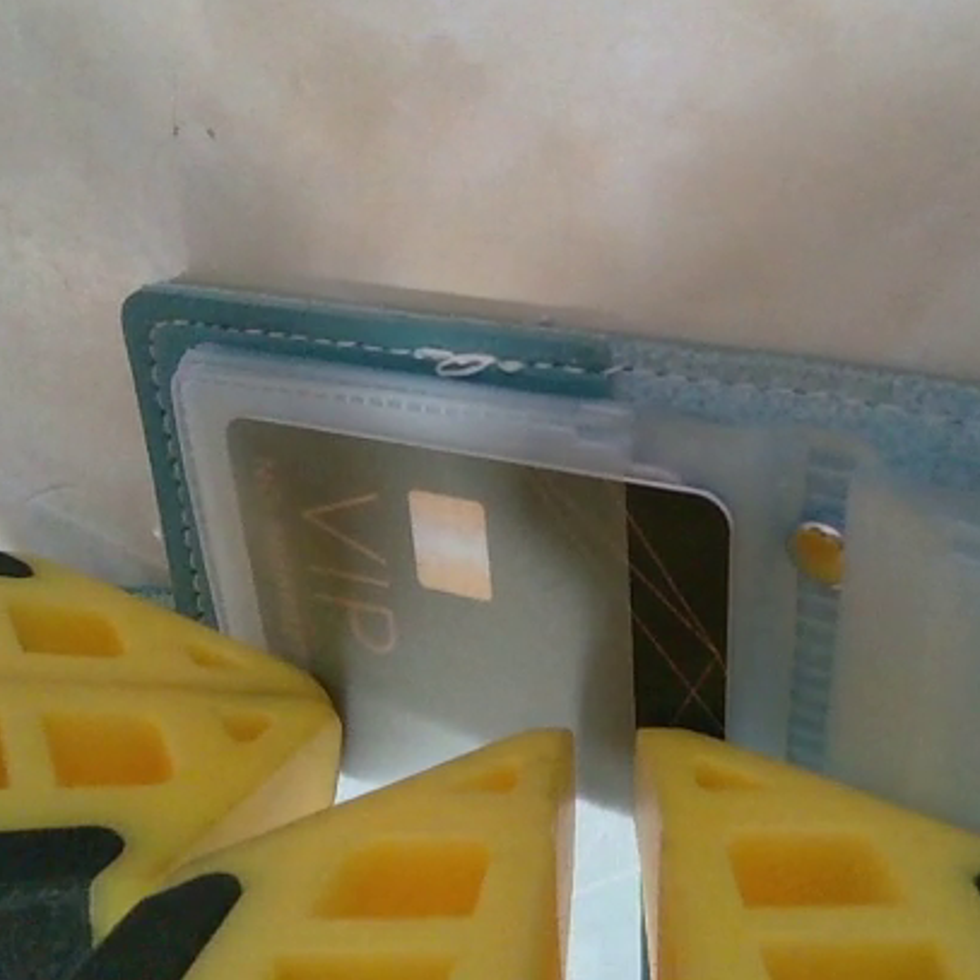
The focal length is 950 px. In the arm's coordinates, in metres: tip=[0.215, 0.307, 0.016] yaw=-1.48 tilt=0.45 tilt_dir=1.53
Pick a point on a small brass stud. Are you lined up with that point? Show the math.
Small brass stud: at (815, 547)
Where the gripper would land: (613, 768)
Offset right in the picture ≈ 0.018 m
Offset up in the picture ≈ 0.029 m
Picture right, in the arm's axes = (cos(yaw), sin(yaw)) = (cos(-1.48), sin(-1.48)) = (0.091, -0.996)
Picture up, in the arm's axes = (-sin(yaw), cos(yaw)) = (0.996, 0.091)
Move = offset right × picture right + offset up × picture up = 0.018 × (0.091, -0.996) + 0.029 × (0.996, 0.091) = (0.031, -0.015) m
Target = tip + move = (0.215, 0.307) + (0.031, -0.015) = (0.246, 0.292) m
Distance to move = √(0.031² + (-0.015)²) = 0.034 m
Lined up (within 0.02 m)? 0.034 ≥ 0.02, so no
